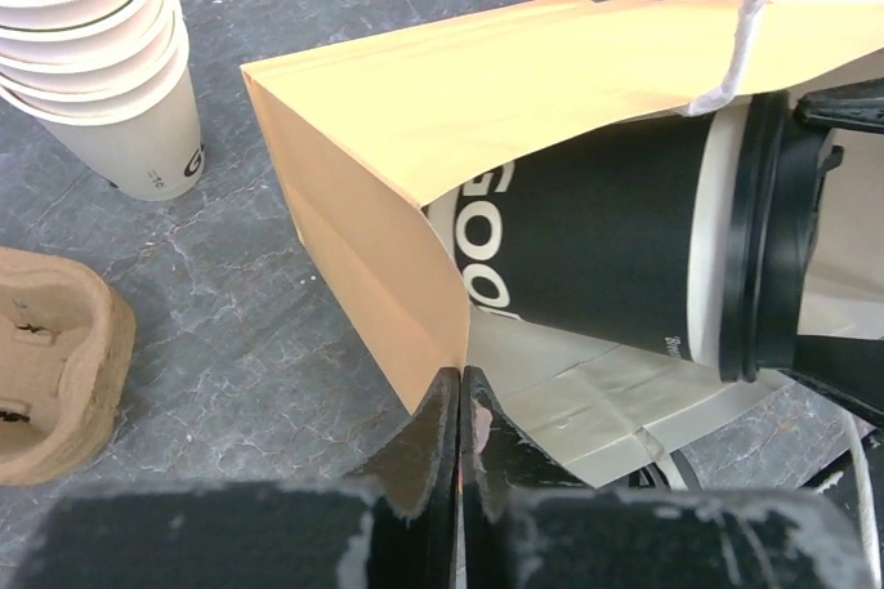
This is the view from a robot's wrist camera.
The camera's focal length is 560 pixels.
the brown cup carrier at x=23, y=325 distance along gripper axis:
3.9 inches
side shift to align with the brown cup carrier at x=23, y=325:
Left: 9.0 inches
